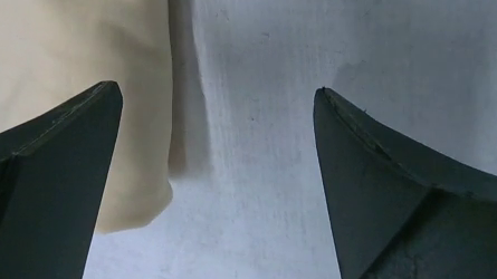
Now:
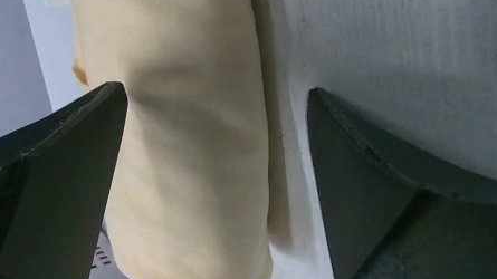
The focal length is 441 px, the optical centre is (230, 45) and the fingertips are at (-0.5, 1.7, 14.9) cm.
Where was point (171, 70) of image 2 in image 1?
out of view
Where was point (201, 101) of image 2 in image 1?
[122, 20]
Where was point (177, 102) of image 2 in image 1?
[98, 21]
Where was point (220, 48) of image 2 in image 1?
out of view
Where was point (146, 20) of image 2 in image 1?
out of view
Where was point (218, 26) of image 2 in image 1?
out of view
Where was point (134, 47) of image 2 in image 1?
out of view
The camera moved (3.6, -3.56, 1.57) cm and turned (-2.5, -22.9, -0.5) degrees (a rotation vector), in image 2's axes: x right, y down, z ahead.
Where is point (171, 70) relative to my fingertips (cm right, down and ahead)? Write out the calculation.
Match in image 1: out of view, so can't triangulate
Depth ≈ 15.0 cm
Right of the camera = (x - centre x) × depth / focal length = (171 - 230) × 15.0 / 441 = -2.0 cm
Down from the camera = (y - centre y) × depth / focal length = (70 - 45) × 15.0 / 441 = 0.9 cm
Offset = (right, down, depth) - fingertips = (-2.0, 0.9, 15.0) - (-0.5, 1.7, 14.9) = (-1.5, -0.8, 0.1) cm
Between the fingers? maybe
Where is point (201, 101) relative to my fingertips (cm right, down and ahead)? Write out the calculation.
Match in image 1: (122, 20)
Lens distortion: small
With the camera's turn undone = (122, 20) rotated by (2.5, 22.9, 0.5) degrees = (301, 1)
Parallax in x = 301 - 201 = 100 px
Pixels from centre = 301 - 230 = 71 px
Depth = (focal length × move right - pixels from centre × move ahead) / parallax = (441 × 3.6 - 71 × 1.57) / 100 = (1587.6 - 111.47) / 100 = 1476.13 / 100 = 14.8 cm
Right of the camera = (x - centre x) × depth / focal length = (201 - 230) × 14.8 / 441 = -1.0 cm
Down from the camera = (y - centre y) × depth / focal length = (101 - 45) × 14.8 / 441 = 1.9 cm
Offset = (right, down, depth) - fingertips = (-1.0, 1.9, 14.8) - (-0.5, 1.7, 14.9) = (-0.5, 0.2, -0.1) cm
Between the fingers? yes
